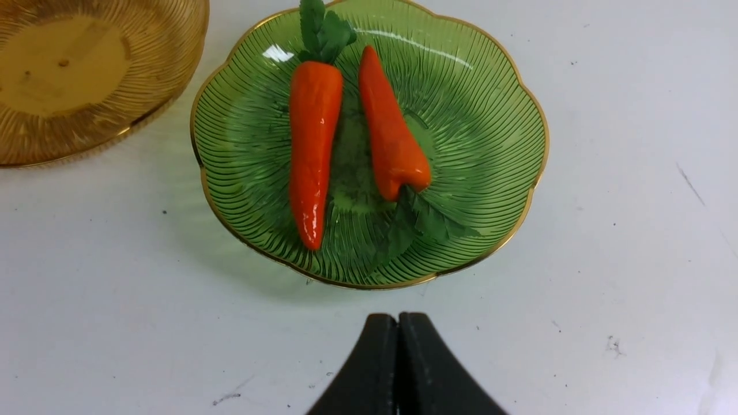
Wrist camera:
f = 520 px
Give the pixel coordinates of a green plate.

(x=489, y=133)

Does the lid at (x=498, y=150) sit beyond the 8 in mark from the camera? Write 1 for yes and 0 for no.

This photo doesn't show any lid.

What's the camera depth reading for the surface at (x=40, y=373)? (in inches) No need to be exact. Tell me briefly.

About 13 in from the camera.

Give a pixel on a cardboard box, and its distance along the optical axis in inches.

I can't answer that: there isn't a cardboard box in the photo.

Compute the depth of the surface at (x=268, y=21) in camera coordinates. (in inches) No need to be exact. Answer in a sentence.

It's about 16 in away.

